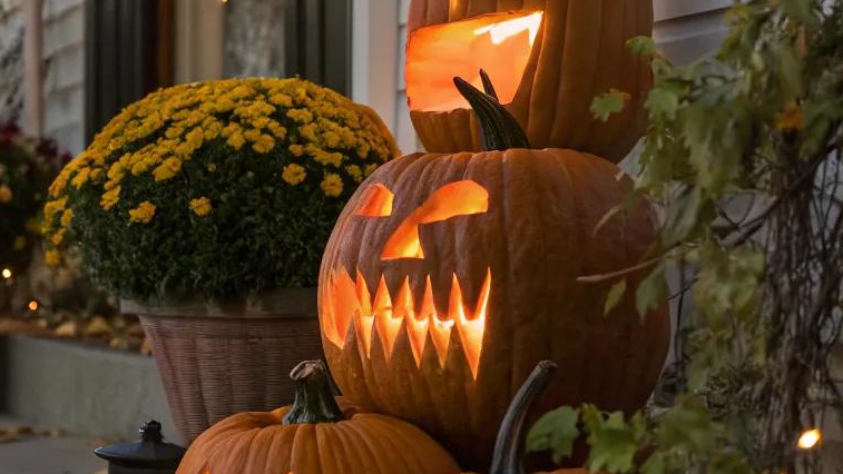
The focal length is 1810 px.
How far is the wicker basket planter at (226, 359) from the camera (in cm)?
316.0
